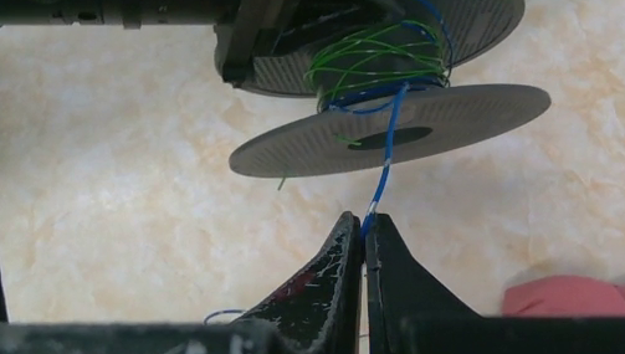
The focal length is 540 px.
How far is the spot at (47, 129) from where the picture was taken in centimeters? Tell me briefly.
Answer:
Roughly 56.5 centimeters.
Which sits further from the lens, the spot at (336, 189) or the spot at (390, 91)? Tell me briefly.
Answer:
the spot at (336, 189)
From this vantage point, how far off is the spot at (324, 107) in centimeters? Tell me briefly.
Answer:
About 32.5 centimeters from the camera.
